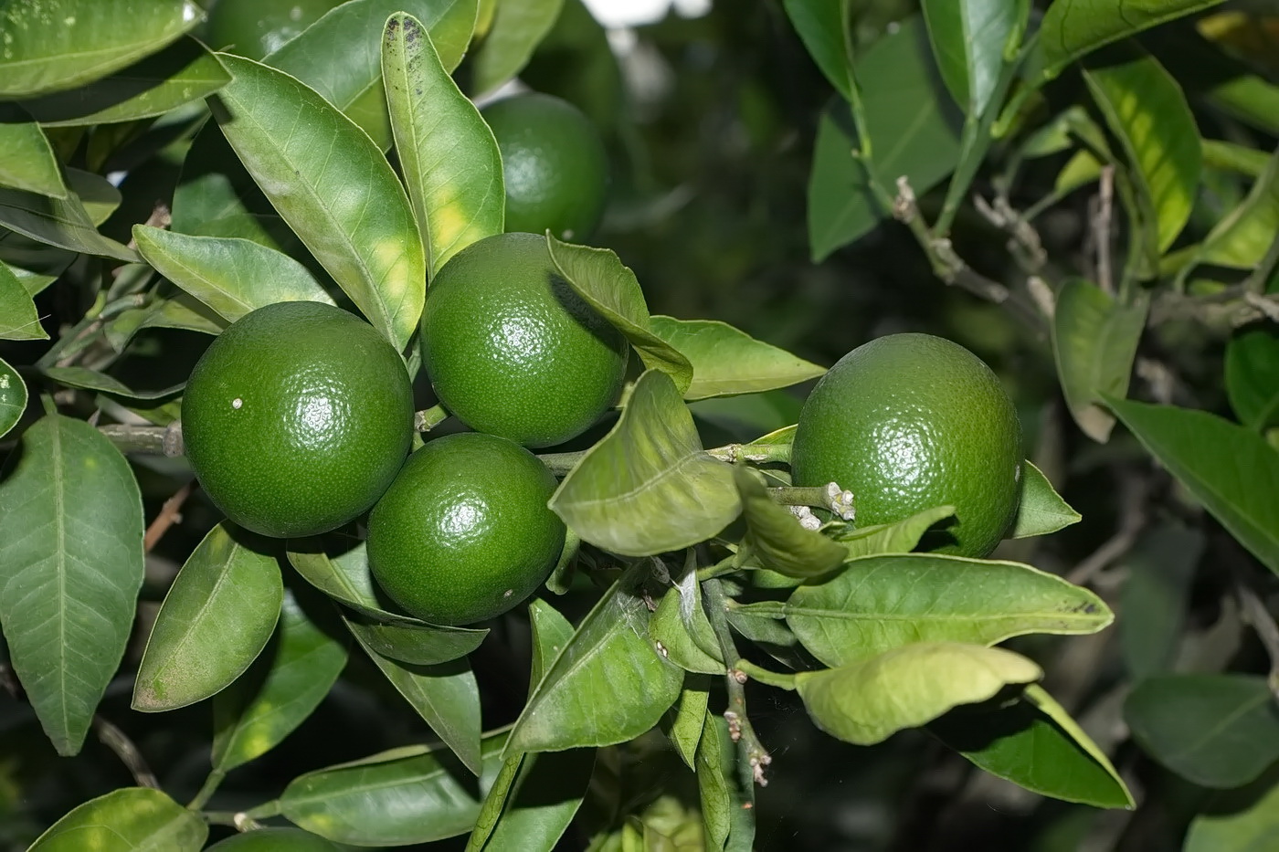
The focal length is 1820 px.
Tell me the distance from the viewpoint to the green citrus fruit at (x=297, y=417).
46.3 cm.
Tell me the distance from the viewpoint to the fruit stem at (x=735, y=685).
46.0 cm.
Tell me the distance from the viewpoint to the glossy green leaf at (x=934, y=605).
44.0 cm.
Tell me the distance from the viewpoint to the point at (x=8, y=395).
46.9 cm.
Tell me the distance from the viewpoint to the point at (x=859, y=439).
46.4 cm.
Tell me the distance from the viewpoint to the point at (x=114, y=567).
51.7 cm.
